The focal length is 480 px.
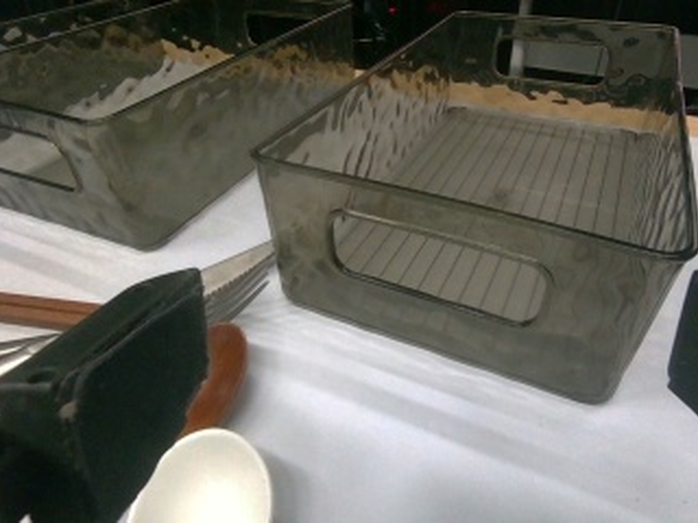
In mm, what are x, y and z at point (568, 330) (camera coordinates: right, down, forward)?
(76, 24, 157)

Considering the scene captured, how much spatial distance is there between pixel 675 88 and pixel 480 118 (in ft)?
0.54

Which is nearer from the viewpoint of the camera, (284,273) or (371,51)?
(284,273)

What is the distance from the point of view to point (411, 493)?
15.6cm

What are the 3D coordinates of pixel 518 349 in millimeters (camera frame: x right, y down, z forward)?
(64, 33, 175)

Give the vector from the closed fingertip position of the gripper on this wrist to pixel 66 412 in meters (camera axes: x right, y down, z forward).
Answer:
(-0.051, 0.011, -0.055)

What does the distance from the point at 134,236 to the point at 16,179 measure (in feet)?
0.27

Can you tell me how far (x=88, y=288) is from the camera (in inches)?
9.85

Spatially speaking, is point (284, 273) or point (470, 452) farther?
point (284, 273)

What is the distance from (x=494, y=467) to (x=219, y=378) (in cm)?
10.3

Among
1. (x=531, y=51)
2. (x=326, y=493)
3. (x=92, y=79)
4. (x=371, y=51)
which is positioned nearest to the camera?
(x=326, y=493)

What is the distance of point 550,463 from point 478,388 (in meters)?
0.04

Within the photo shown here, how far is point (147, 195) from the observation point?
10.09 inches

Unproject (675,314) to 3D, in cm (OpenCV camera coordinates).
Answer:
(15.0, 2.5, 20.5)

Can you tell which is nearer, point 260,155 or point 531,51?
point 260,155

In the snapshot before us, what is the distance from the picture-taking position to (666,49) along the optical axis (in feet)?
0.97

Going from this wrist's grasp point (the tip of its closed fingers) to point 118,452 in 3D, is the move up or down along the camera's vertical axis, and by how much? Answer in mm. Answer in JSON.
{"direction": "down", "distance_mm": 19}

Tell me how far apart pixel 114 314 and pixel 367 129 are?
217 mm

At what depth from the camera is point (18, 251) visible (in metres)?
0.28

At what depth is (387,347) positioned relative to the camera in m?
0.20

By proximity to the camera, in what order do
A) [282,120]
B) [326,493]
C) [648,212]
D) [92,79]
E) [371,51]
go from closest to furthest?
[326,493] < [648,212] < [282,120] < [92,79] < [371,51]

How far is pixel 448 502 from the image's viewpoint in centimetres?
15.3

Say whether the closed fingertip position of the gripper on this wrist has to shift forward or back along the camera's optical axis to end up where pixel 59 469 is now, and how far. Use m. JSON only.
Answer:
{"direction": "back", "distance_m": 0.053}

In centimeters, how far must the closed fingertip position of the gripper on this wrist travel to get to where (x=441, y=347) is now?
9.2

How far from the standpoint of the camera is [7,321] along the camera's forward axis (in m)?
0.23

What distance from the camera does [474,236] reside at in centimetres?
15.4

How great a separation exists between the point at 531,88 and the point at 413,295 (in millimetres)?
264
